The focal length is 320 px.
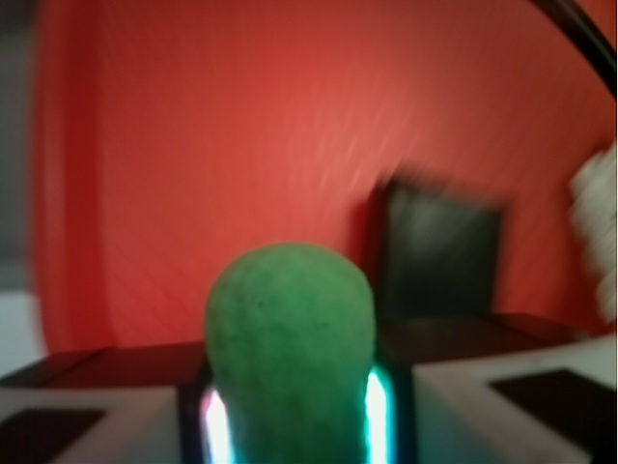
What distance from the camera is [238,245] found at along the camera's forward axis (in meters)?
0.12

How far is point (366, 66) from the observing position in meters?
0.12

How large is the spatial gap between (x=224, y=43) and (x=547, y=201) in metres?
0.14

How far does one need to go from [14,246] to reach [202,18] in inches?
4.50

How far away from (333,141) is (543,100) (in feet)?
0.31

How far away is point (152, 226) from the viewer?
11.4 cm

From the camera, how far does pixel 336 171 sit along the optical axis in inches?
4.67

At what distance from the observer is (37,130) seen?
10.0 centimetres

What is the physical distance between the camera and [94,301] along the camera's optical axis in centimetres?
10.9

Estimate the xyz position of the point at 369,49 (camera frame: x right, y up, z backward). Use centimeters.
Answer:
(3.0, 7.3, -12.1)

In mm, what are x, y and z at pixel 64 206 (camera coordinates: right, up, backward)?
(-77, 10, -103)

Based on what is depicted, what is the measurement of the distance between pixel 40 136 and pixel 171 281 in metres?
0.07

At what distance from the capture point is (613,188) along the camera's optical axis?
0.388 ft

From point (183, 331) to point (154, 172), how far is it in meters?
0.06

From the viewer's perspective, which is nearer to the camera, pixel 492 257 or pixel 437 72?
pixel 492 257

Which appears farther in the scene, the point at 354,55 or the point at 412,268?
the point at 354,55

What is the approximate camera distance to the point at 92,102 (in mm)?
113

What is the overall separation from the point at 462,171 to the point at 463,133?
0.01m

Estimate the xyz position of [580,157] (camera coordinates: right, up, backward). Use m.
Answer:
(0.123, 0.034, -0.125)

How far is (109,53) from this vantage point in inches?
4.56
